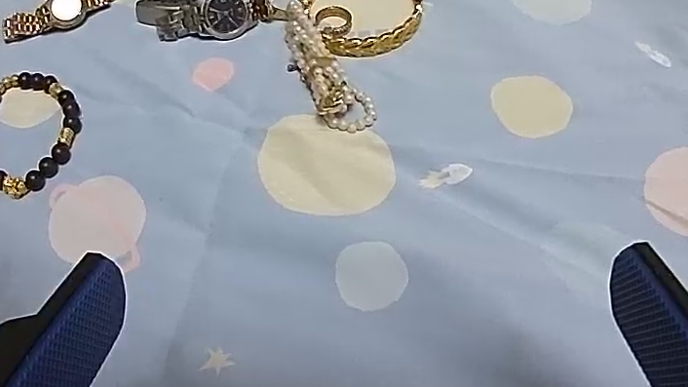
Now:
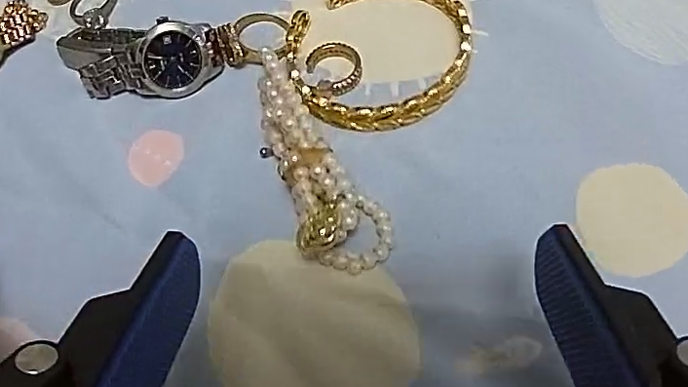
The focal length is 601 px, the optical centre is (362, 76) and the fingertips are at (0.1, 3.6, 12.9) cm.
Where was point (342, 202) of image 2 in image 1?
[344, 87]
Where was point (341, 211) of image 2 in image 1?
[344, 92]
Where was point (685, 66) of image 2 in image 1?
[567, 25]
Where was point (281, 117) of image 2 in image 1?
[304, 40]
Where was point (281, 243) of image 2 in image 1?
[303, 116]
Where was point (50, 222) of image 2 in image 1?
[137, 117]
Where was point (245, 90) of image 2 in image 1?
[274, 34]
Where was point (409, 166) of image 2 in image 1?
[384, 75]
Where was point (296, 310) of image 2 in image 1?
[314, 151]
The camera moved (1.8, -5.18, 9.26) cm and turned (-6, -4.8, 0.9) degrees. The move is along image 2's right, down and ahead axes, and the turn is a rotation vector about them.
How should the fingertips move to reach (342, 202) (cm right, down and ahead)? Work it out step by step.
Same point in image 1: (344, 87)
Lens distortion: small
Without the rotation = (344, 87) rotated by (6, 4.8, -0.9) degrees = (394, 24)
Shift in y = 24 - 202 = -178 px
Pixels from centre = 24 - 76 = -52 px
Depth = (focal length × move down - pixels from centre × move ahead) / shift = (601 × (-5.18) - (-52) × 9.26) / (-178) = (-3113.18 - (-481.52)) / (-178) = -2631.66 / (-178) = 14.8 cm
Right of the camera = (x - centre x) × depth / focal length = (342 - 362) × 14.8 / 601 = -0.5 cm
Down from the camera = (y - centre y) × depth / focal length = (202 - 76) × 14.8 / 601 = 3.1 cm
Offset = (right, down, depth) - fingertips = (-0.5, 3.1, 14.8) - (0.1, 3.6, 12.9) = (-0.6, -0.5, 1.9) cm
Between the fingers? no
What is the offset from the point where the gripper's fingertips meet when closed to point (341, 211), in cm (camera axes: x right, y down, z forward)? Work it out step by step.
Same point in image 1: (344, 92)
Lens distortion: small
Without the rotation = (344, 92) rotated by (6, 4.8, -0.9) degrees = (394, 29)
Shift in y = 29 - 211 = -182 px
Pixels from centre = 29 - 76 = -47 px
Depth = (focal length × move down - pixels from centre × move ahead) / shift = (601 × (-5.18) - (-47) × 9.26) / (-182) = (-3113.18 - (-435.22)) / (-182) = -2677.96 / (-182) = 14.7 cm
Right of the camera = (x - centre x) × depth / focal length = (341 - 362) × 14.7 / 601 = -0.5 cm
Down from the camera = (y - centre y) × depth / focal length = (211 - 76) × 14.7 / 601 = 3.3 cm
Offset = (right, down, depth) - fingertips = (-0.5, 3.3, 14.7) - (0.1, 3.6, 12.9) = (-0.6, -0.3, 1.8) cm
Between the fingers? no
